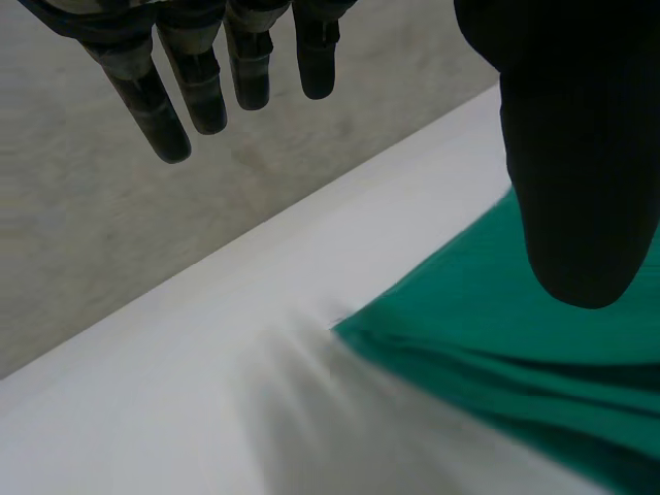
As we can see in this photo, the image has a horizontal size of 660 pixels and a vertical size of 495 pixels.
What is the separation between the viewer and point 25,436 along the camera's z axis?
0.379 metres

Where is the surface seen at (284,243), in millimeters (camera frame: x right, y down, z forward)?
(-63, -10, 550)

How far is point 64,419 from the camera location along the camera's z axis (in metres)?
0.383

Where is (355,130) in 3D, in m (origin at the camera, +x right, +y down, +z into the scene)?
(0.043, -0.216, 0.723)

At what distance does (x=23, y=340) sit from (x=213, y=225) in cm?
31.2

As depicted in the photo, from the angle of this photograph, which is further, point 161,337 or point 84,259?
point 84,259

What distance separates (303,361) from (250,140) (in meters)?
0.425

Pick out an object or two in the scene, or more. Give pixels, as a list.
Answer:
- towel (516, 362)

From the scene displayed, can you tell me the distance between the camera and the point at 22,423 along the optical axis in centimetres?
40.4

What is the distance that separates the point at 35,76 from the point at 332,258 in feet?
1.494

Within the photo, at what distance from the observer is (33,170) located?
0.538 meters

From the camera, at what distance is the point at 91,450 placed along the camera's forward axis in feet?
1.083

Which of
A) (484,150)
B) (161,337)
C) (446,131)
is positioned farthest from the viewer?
(446,131)

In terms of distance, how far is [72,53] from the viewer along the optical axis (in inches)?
20.98

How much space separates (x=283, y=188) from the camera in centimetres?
68.7

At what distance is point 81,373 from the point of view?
45.2 cm

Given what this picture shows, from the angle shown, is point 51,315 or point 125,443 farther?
point 51,315

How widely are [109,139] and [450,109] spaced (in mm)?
607
